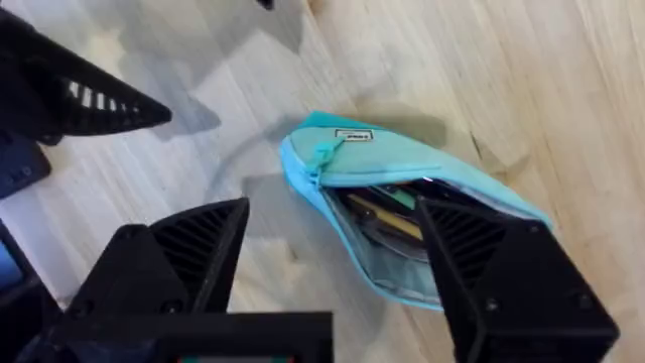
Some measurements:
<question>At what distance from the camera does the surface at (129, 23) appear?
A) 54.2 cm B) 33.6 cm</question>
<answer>B)</answer>
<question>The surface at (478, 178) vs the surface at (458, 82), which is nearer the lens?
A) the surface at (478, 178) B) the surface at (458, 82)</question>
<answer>A)</answer>
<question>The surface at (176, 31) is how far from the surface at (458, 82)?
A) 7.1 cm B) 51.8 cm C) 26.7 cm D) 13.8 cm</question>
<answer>C)</answer>
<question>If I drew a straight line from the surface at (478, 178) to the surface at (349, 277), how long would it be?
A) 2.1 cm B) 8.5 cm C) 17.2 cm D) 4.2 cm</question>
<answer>C)</answer>
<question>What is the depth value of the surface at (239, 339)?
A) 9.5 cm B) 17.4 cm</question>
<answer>A)</answer>
